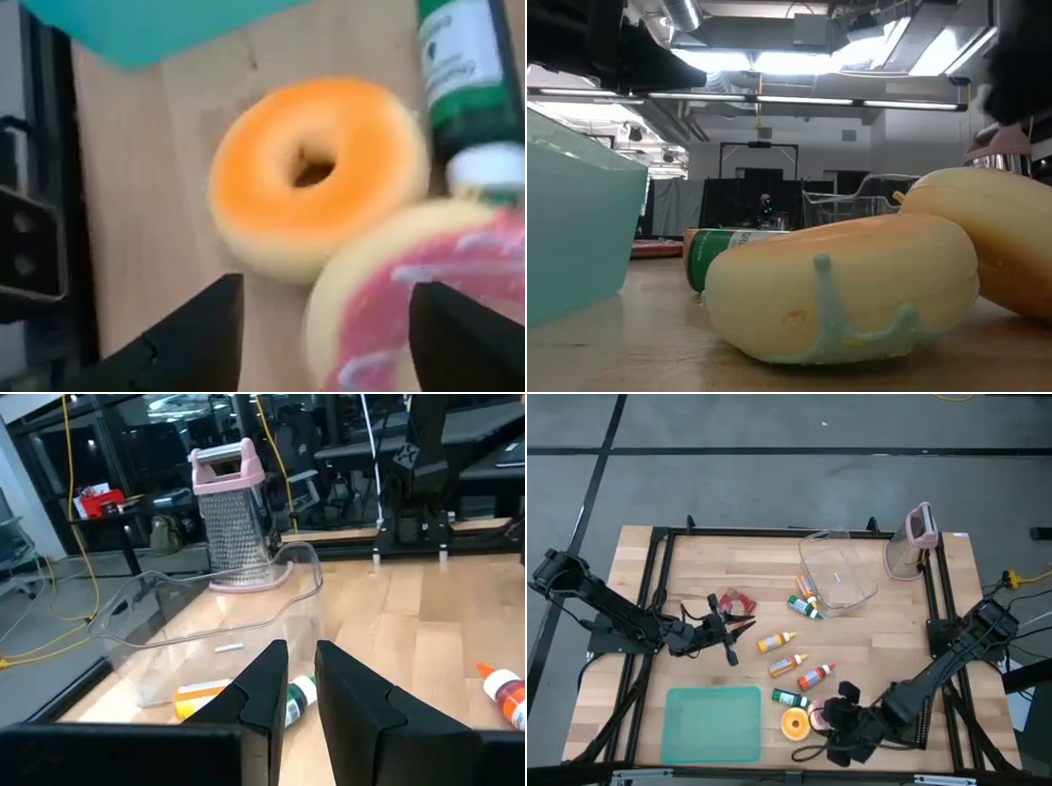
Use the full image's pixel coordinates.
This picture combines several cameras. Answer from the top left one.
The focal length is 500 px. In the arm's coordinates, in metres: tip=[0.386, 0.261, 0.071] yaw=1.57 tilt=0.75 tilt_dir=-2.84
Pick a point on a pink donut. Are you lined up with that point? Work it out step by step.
Pink donut: pixel (372, 321)
Going straight down, the gripper lands at: (347, 311)
Gap right in the picture ≈ 0.007 m
Gap up in the picture ≈ -0.002 m
Picture right, in the arm's axes = (cos(yaw), sin(yaw)) = (cos(1.57), sin(1.57)) = (0.001, 1.000)
Picture up, in the arm's axes = (-sin(yaw), cos(yaw)) = (-1.000, 0.001)
Move = gap right * picture right + gap up * picture up = 0.007 * (0.001, 1.000) + (-0.002) * (-1.000, 0.001) = (0.002, 0.007) m
Goal = tip + move = (0.386, 0.261) + (0.002, 0.007) = (0.388, 0.268) m
Distance to move = sqrt(0.002^2 + 0.007^2) = 0.007 m
Lined up (within 0.02 m)? 0.007 < 0.02, so yes
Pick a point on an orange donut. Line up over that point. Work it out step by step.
Orange donut: pixel (317, 177)
Going straight down, the gripper lands at: (347, 311)
Gap right in the picture ≈ -0.015 m
Gap up in the picture ≈ 0.058 m
Picture right, in the arm's axes = (cos(yaw), sin(yaw)) = (cos(1.57), sin(1.57)) = (0.001, 1.000)
Picture up, in the arm's axes = (-sin(yaw), cos(yaw)) = (-1.000, 0.001)
Move = gap right * picture right + gap up * picture up = -0.015 * (0.001, 1.000) + 0.058 * (-1.000, 0.001) = (-0.058, -0.015) m
Goal = tip + move = (0.386, 0.261) + (-0.058, -0.015) = (0.328, 0.246) m
Distance to move = sqrt((-0.058)^2 + (-0.015)^2) = 0.060 m
Already lined up (within 0.02 m)? 0.060 >= 0.02, so no
